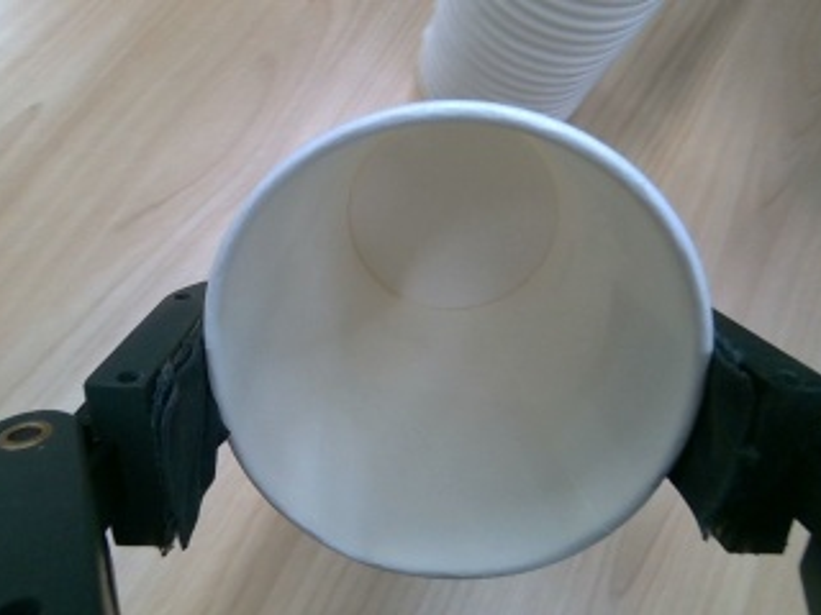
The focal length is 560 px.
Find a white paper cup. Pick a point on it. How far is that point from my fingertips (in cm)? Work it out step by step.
Where the fingertips would meet: pixel (414, 344), depth: about 11.4 cm
White paper cup: pixel (460, 306), depth: about 15.3 cm
Ahead = object depth - fingertip depth = 15.3 - 11.4 = 3.9 cm
Right of the fingertips: about 1.6 cm
Down from the fingertips: about -0.8 cm
Straight-line distance = sqrt(ahead^2 + right^2 + down^2) = sqrt(3.9^2 + 1.6^2 + (-0.8)^2) = 4.3 cm
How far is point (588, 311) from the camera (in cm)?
10.9
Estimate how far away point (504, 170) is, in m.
0.129
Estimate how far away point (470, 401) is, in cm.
11.7
